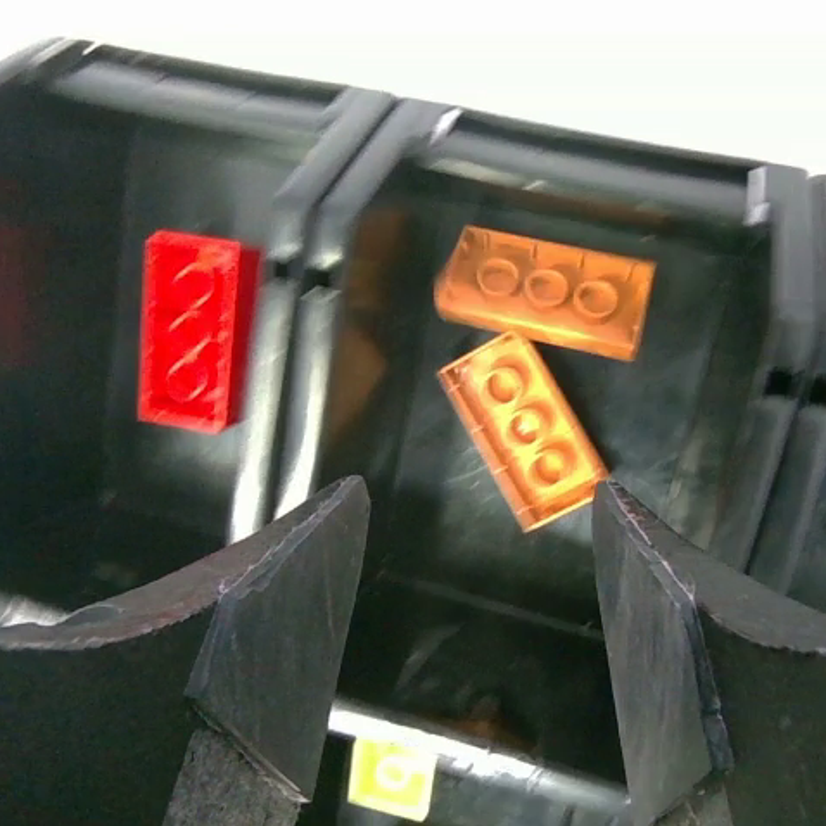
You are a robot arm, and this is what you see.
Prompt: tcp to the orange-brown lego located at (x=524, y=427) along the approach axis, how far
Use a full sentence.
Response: The forward offset of the orange-brown lego located at (x=524, y=427) from the gripper's fingertips along the gripper's axis is 6.2 cm.

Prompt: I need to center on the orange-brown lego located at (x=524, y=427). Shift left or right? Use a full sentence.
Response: Horizontally, the orange-brown lego located at (x=524, y=427) is offset from the gripper to the right.

